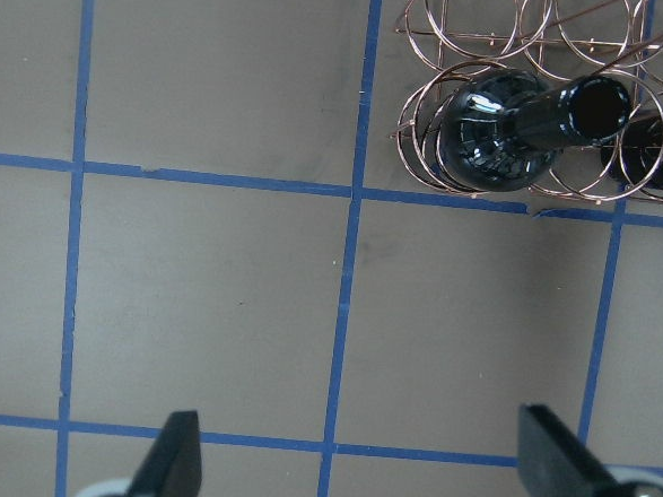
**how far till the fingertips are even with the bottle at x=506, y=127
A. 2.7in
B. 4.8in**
B

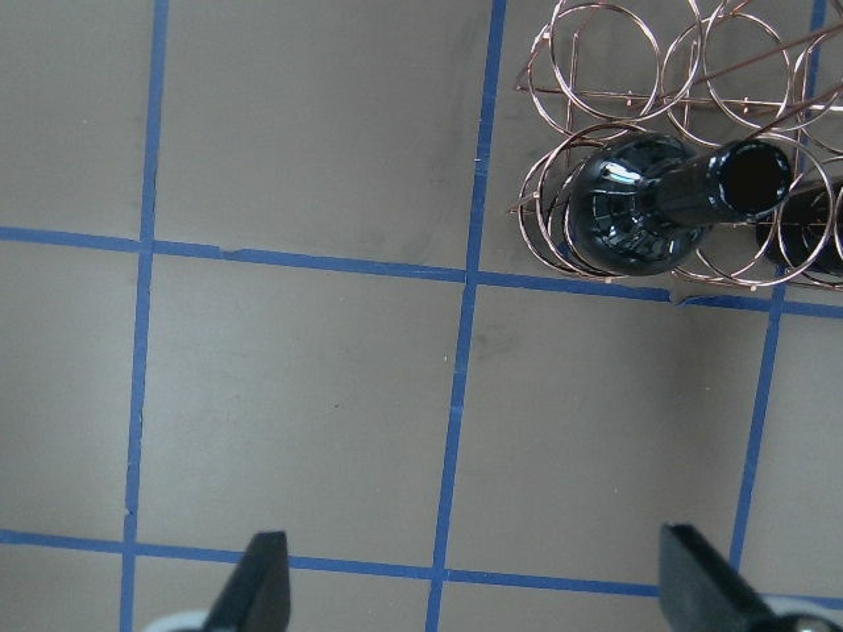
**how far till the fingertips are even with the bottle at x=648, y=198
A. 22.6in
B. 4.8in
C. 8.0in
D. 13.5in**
B

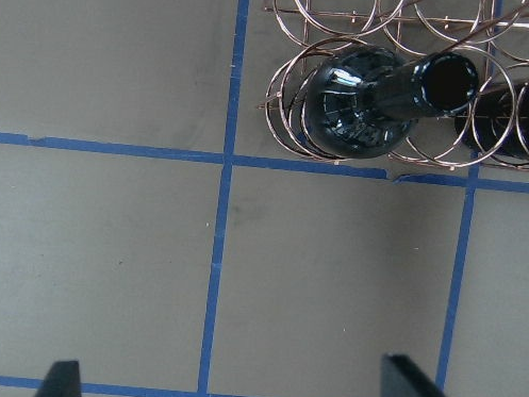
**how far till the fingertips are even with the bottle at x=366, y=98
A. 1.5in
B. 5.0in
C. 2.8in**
B

